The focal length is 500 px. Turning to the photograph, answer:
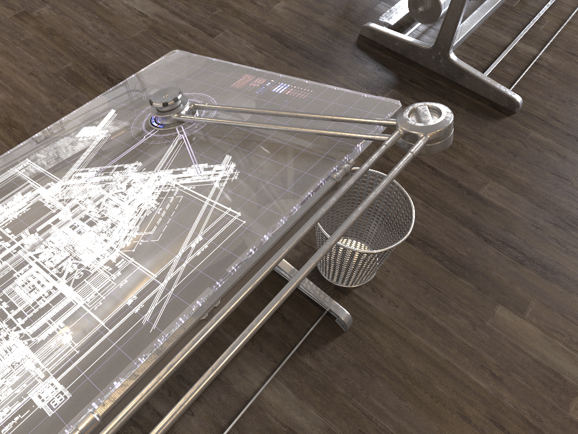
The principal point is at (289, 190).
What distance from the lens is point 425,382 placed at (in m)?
1.72

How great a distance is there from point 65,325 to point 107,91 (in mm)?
917

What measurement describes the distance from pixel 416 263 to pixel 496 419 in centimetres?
61

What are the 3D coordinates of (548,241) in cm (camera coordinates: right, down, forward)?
(110, 21, 211)

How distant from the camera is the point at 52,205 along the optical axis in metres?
1.19

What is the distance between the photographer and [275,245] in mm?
961

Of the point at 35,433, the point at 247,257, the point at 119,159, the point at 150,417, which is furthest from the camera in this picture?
the point at 150,417

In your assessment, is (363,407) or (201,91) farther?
(363,407)

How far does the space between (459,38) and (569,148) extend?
2.65 feet

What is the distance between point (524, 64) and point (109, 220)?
2.56 metres

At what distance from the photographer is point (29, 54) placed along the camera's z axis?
8.70 feet

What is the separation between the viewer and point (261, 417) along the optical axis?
1.62 metres

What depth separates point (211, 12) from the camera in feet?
9.74

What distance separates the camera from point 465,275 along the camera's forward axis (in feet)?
6.51

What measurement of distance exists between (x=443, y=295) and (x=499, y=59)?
1557 millimetres

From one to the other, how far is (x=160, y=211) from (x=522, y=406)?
55.3 inches

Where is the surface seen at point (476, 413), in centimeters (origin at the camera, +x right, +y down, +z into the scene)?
(62, 74, 167)

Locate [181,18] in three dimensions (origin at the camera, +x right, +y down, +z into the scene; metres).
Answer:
(-0.63, -1.01, 2.92)

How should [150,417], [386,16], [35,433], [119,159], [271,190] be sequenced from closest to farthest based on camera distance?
[35,433]
[271,190]
[119,159]
[150,417]
[386,16]

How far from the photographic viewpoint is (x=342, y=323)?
1.83 metres

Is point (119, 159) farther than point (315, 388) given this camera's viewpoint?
No

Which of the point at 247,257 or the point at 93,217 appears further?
the point at 93,217

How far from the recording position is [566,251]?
2080 millimetres
